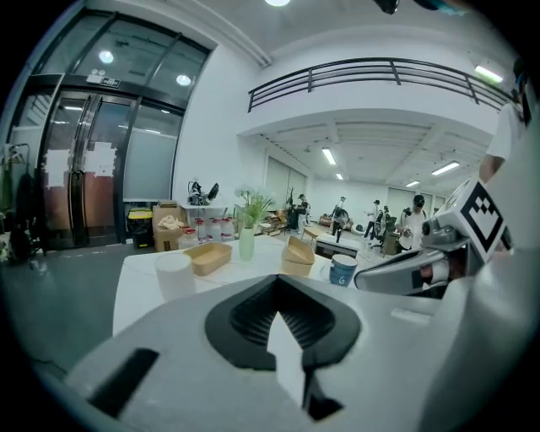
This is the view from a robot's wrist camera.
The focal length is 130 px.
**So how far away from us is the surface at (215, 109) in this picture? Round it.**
210 cm

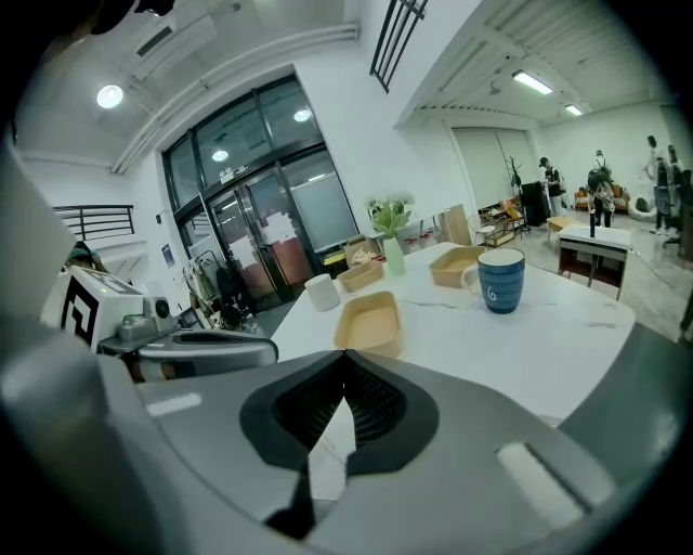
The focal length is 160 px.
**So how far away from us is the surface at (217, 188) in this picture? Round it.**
246 cm

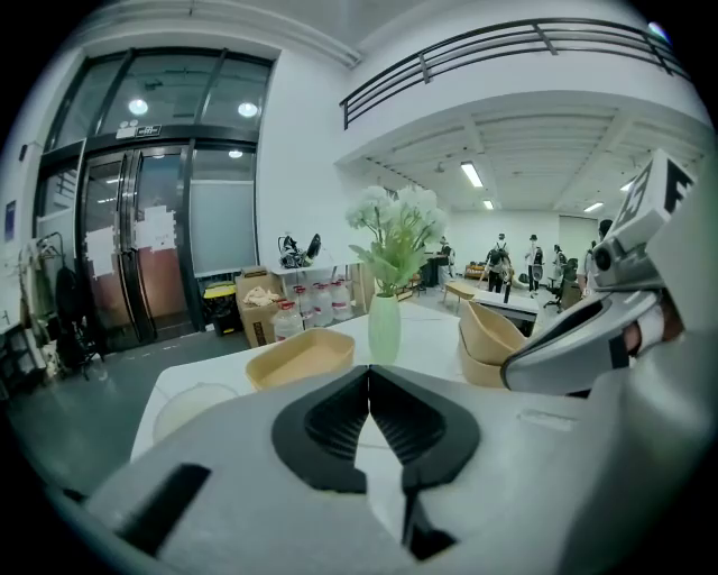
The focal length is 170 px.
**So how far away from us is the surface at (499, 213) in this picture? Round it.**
410 cm

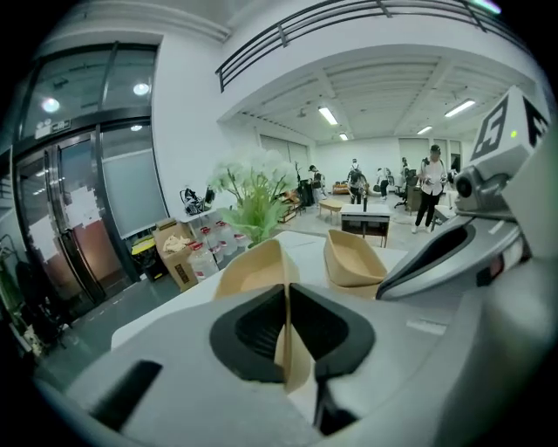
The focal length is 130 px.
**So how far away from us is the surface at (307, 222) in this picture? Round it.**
341 cm

